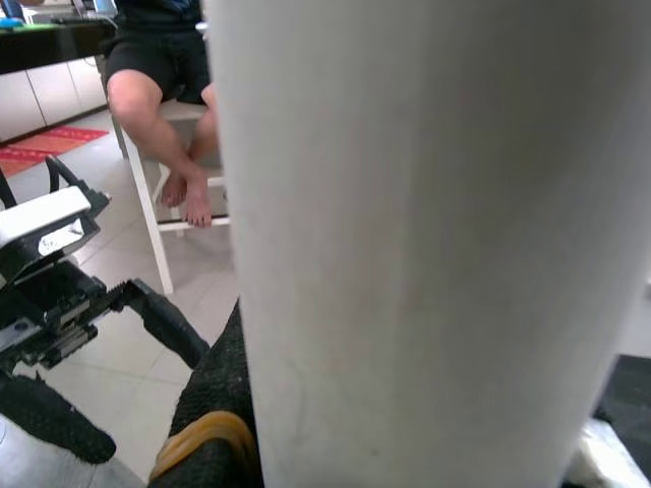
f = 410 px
From the lens, point (x=14, y=306) is about 21.4 cm away.
Measured from the camera, point (x=230, y=83) is 4.9 cm away.
The depth of point (x=39, y=412) exceeds that of point (x=211, y=355) by 12.9 cm.
